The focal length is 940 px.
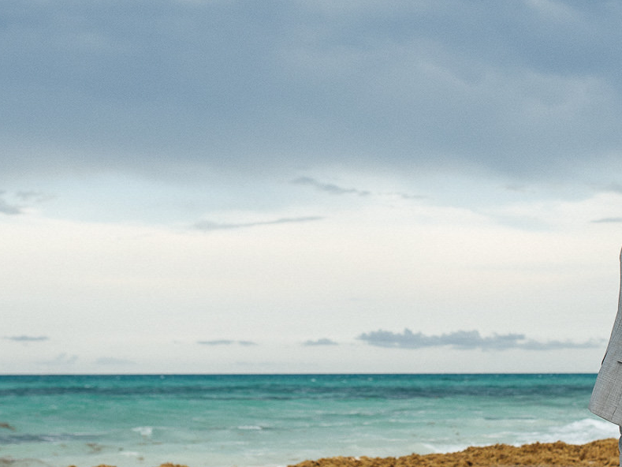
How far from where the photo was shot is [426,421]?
75.1ft

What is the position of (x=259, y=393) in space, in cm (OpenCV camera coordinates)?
(-225, 736, 4335)

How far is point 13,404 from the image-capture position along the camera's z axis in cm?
3369

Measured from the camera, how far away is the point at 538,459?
1259 centimetres

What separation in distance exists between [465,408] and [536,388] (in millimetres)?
21306

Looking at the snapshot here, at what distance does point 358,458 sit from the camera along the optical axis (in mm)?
13184

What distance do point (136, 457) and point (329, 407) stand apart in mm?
14480

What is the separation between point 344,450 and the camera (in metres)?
16.4

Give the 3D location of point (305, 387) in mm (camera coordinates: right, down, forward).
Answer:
(-223, 8521, 51685)

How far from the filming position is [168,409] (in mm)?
29182

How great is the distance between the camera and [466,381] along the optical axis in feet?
221

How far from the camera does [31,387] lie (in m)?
52.6

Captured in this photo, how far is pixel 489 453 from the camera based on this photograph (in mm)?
13509

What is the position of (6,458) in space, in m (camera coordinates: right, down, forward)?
(-5.05, 3.83, 16.59)
